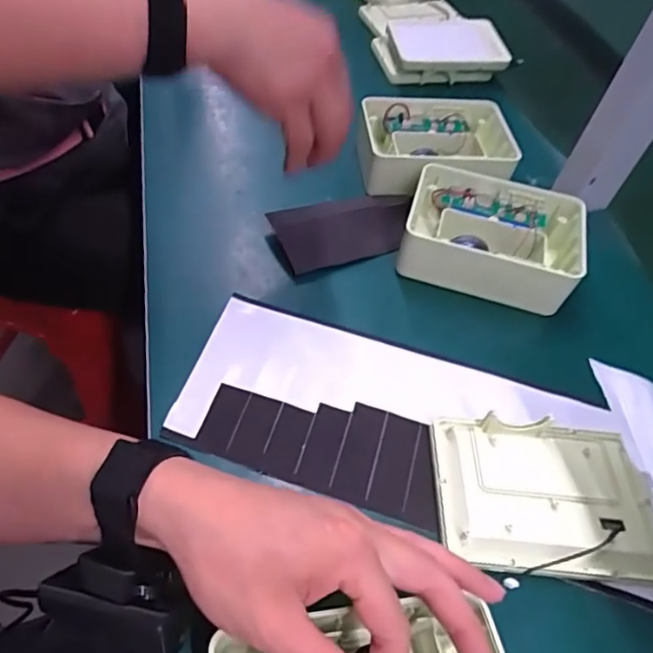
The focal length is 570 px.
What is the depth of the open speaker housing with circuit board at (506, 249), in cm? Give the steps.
Opposite edges: (406, 219), (586, 267)
Physical size ~ 16.5 cm
Size in the image = sqrt((586 - 406)**2 + (267 - 219)**2) = 186 px
Depth = focal length * physical size / size in the image = 570 * 16.5 / 186 = 50.6 cm
